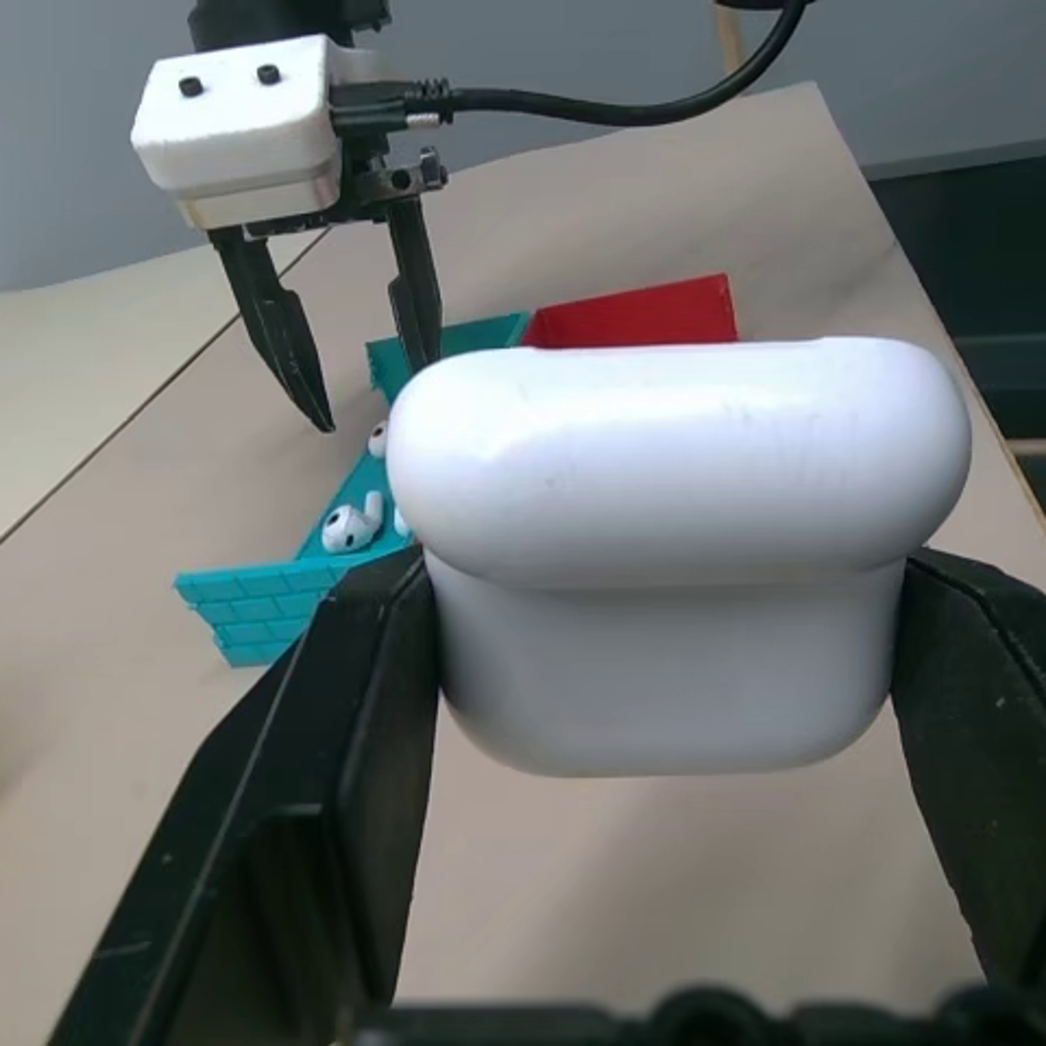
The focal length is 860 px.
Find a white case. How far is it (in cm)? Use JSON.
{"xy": [670, 532], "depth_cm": 7.2}
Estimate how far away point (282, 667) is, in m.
0.073
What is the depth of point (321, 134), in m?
0.208
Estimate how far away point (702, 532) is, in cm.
7.2
